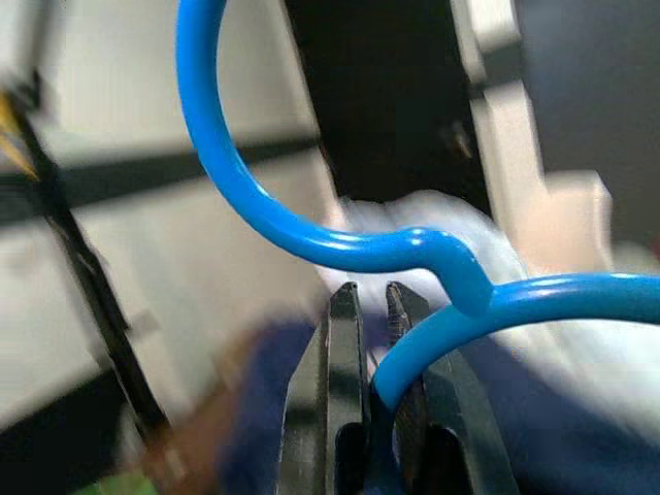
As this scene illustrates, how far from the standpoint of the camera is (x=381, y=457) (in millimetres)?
77

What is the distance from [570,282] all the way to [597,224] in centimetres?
107.0

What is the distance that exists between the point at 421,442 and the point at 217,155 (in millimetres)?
59

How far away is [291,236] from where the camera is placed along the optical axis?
0.243 ft

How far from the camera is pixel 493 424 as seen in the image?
2.93 inches

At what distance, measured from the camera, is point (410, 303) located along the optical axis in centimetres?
9.7

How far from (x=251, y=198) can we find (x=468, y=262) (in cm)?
3.8

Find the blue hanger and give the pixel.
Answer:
[310,239]

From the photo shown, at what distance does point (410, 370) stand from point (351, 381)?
0.012 m

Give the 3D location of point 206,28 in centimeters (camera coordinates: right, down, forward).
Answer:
(-2.1, -3.6, 7.0)

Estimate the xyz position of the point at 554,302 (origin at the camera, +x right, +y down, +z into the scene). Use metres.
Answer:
(0.033, 0.009, 0.061)

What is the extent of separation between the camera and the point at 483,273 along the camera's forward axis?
0.066 m

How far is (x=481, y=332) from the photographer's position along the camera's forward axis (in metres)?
0.065

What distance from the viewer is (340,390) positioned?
68 mm

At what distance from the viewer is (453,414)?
0.068m
